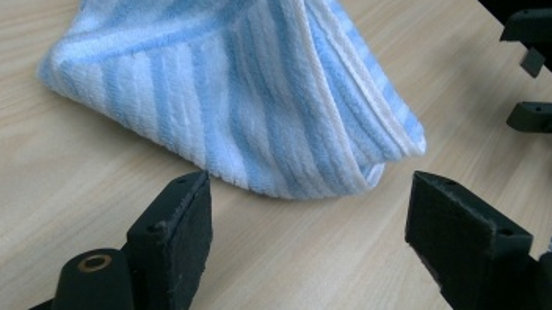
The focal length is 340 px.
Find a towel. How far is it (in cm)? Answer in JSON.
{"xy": [248, 96], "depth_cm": 15.9}
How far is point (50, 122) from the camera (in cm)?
15.7
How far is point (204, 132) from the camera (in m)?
0.157
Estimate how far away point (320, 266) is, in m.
0.177
